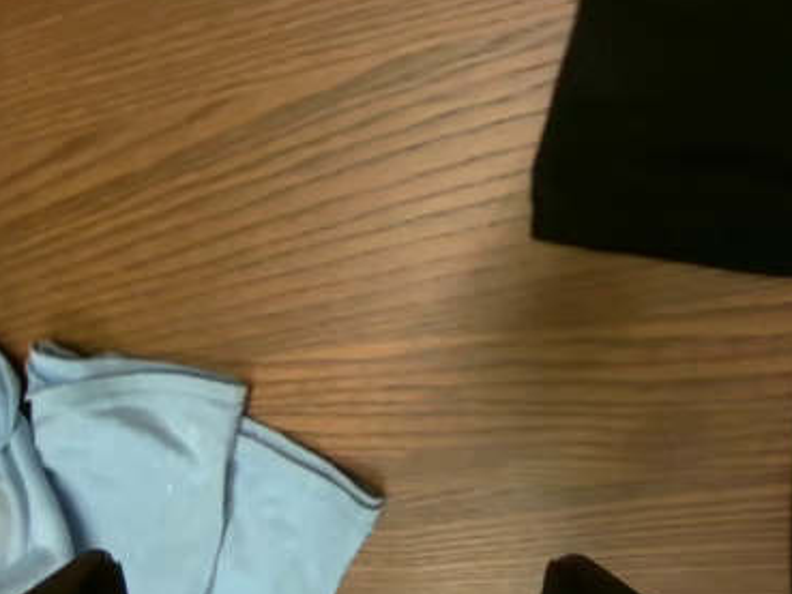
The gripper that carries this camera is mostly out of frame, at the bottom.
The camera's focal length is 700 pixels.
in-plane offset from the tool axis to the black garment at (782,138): 16.2 centimeters to the right, then 3.2 centimeters up
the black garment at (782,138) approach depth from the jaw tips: 18.6 centimeters
